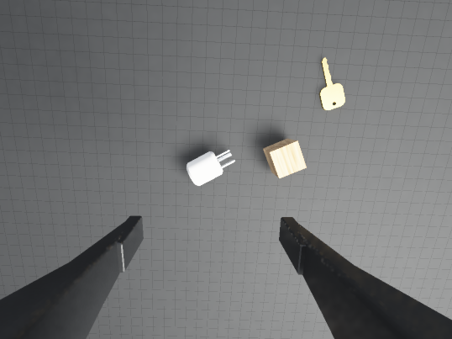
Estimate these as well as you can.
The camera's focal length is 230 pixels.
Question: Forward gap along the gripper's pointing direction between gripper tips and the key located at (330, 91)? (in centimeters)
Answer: 14.4 cm

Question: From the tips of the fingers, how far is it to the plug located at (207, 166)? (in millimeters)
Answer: 117 mm

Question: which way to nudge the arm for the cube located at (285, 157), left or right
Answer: right

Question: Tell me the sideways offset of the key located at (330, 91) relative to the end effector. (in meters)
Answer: 0.130 m to the right

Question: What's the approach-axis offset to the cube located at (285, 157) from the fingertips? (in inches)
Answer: 4.6 in

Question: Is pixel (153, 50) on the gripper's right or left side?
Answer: left

